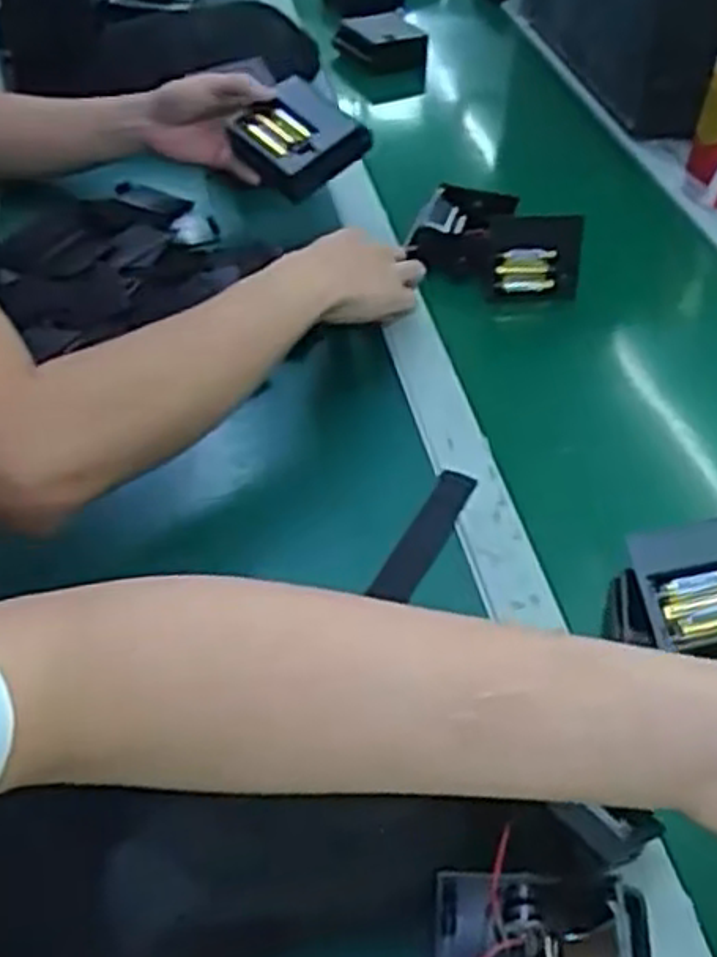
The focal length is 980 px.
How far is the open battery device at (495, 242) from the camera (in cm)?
87.6
